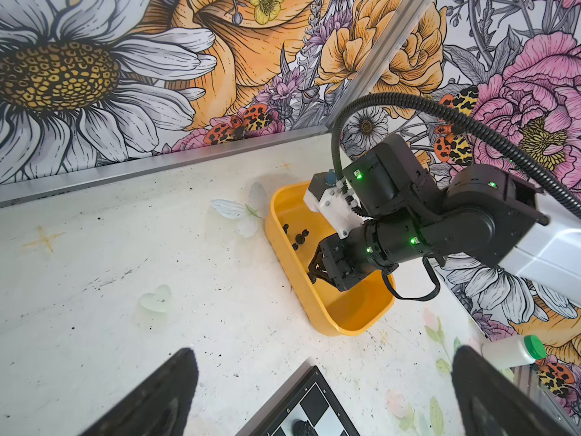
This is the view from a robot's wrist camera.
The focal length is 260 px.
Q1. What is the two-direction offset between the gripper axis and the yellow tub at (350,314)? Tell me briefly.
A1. You'd move 45 mm right and 261 mm down.

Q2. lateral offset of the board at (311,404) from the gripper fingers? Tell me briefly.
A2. Probably 17 mm left.

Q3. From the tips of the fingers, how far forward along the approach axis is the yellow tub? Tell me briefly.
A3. 272 mm along the approach axis.

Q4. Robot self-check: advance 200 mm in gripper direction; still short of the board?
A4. No.

